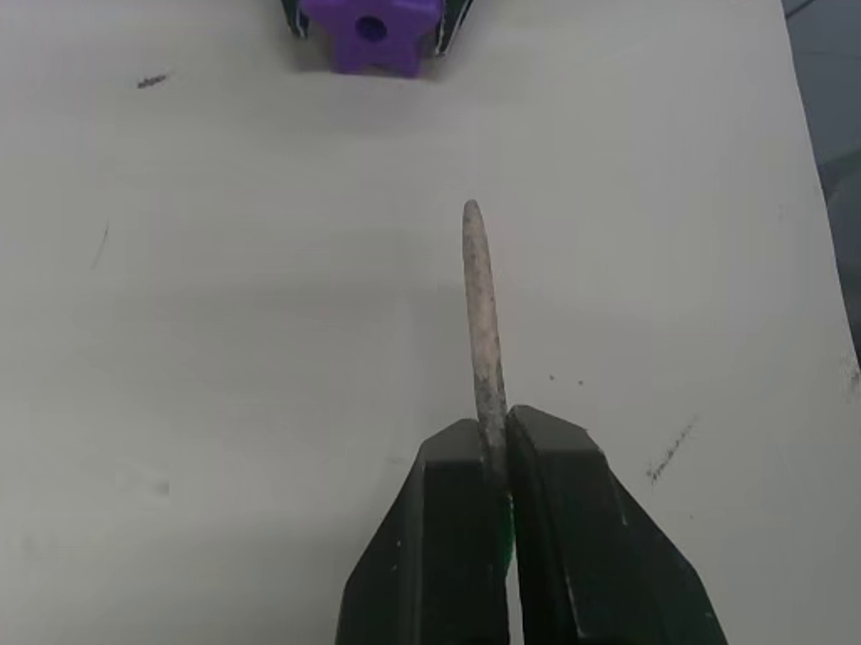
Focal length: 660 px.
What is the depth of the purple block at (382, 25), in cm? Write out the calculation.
Real span ≈ 2.6 cm
Edge pixels: (322, 25), (434, 25)
Apparent span = 434 - 322 = 112 px
Depth = focal length * real span / apparent span = 660 * 2.6 / 112 = 15.3 cm
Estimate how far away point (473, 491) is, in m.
0.073
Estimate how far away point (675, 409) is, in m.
0.135
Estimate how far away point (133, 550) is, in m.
0.123
